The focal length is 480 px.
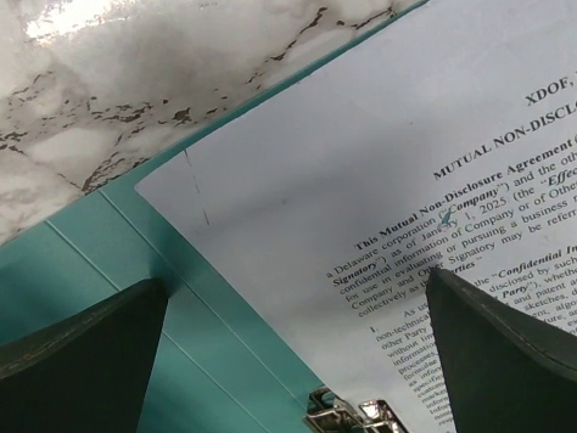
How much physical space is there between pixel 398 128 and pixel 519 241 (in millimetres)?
53

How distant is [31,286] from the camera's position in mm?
156

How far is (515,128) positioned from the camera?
0.395ft

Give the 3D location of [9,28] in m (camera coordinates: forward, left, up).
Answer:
(0.114, 0.065, 0.044)

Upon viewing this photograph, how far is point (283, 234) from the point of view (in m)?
0.142

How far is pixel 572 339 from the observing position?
87mm

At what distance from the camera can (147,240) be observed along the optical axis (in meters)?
0.145

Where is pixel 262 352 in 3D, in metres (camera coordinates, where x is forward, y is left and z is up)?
(0.169, 0.009, -0.048)

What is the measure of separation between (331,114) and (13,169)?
88 mm

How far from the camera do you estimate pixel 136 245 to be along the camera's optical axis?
0.146m

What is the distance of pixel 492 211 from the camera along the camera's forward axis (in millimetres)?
134

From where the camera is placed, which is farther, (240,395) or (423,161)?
(240,395)

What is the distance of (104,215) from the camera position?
0.141 metres

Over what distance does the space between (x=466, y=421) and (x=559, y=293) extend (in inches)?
2.59

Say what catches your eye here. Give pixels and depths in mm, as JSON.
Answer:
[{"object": "counter", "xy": [41, 45], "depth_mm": 116}, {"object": "open folder", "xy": [224, 349], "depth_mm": 169}, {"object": "files", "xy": [431, 203], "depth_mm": 133}]

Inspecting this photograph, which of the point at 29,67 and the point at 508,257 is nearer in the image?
the point at 29,67
